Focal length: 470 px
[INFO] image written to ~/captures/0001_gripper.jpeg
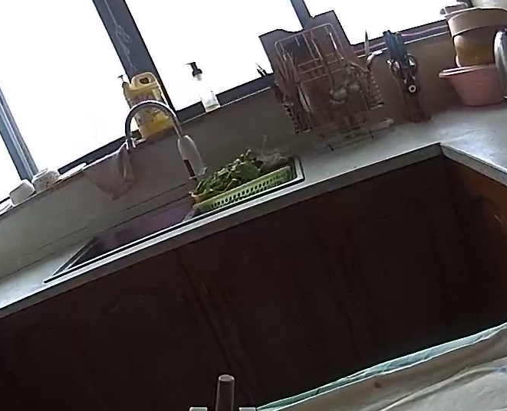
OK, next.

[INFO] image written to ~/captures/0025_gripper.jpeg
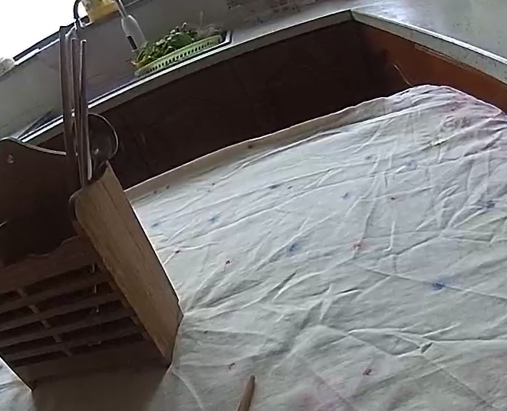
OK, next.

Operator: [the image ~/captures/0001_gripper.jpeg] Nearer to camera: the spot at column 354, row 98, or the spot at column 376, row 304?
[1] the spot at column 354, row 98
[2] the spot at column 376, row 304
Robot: [2] the spot at column 376, row 304
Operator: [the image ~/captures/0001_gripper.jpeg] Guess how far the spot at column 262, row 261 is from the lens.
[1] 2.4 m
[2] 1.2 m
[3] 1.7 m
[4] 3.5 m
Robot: [2] 1.2 m
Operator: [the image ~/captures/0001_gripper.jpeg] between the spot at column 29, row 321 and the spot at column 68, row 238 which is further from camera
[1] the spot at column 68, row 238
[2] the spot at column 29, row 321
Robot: [1] the spot at column 68, row 238
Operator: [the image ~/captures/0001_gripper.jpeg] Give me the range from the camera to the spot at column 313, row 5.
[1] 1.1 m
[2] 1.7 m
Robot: [2] 1.7 m
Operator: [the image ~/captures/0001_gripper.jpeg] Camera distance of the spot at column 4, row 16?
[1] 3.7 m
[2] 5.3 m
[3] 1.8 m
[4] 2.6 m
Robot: [3] 1.8 m
